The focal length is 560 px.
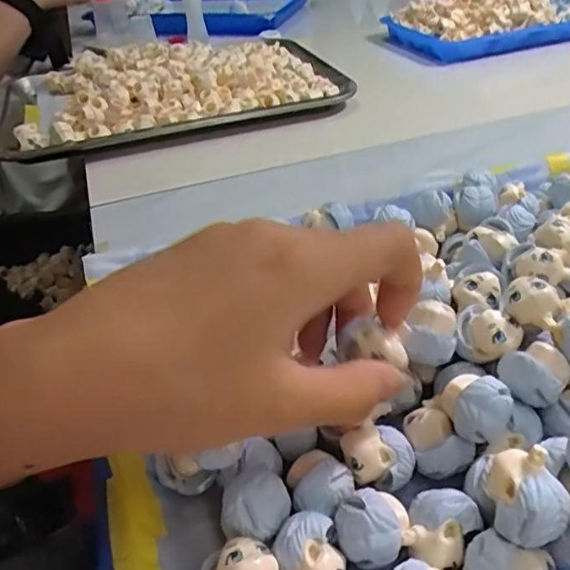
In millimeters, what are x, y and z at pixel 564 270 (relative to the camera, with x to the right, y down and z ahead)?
(124, -7, 247)

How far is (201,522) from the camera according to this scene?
8.20 inches

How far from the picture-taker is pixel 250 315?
0.532 feet

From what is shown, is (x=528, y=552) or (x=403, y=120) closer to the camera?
(x=528, y=552)

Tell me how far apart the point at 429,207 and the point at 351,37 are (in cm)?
95.0

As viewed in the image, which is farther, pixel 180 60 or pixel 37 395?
pixel 180 60

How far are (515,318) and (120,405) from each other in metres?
0.156

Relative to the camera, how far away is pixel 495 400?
0.653 feet

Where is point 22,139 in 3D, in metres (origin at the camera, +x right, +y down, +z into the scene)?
(-0.241, -0.134, 0.524)

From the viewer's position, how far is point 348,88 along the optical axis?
548mm

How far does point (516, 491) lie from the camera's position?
17.1 cm

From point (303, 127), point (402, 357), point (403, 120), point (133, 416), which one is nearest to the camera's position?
point (133, 416)

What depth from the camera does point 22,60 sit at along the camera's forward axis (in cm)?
82.3

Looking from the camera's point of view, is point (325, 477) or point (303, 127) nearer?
point (325, 477)

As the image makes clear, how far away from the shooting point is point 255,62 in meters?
0.585

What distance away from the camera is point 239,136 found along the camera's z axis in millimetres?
524

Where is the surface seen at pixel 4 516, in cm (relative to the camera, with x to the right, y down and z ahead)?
(-9.1, 7.5, 18.6)

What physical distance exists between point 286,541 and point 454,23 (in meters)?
0.659

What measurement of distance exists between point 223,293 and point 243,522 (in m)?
0.078

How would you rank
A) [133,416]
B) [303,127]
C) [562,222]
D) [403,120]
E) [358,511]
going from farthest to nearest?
[403,120] → [303,127] → [562,222] → [358,511] → [133,416]

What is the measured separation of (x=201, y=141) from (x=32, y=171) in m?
0.393

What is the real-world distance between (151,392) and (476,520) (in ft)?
0.374

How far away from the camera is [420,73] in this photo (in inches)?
25.93
